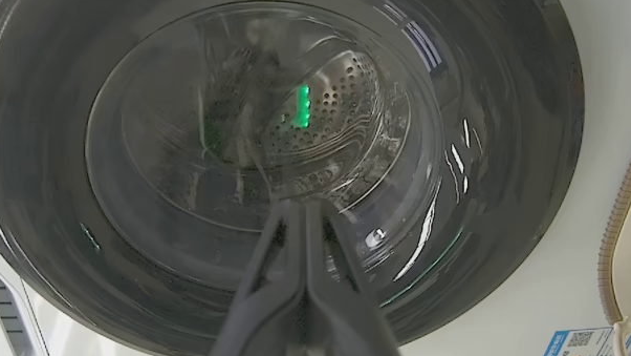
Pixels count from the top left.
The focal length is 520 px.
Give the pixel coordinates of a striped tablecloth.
I'd need a view that shows the striped tablecloth, and this one doesn't.
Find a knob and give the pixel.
I don't see any knob in this image.
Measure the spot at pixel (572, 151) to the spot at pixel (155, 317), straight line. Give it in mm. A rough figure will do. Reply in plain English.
About 378 mm, straight-line.
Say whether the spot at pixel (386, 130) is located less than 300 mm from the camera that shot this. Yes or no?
No.
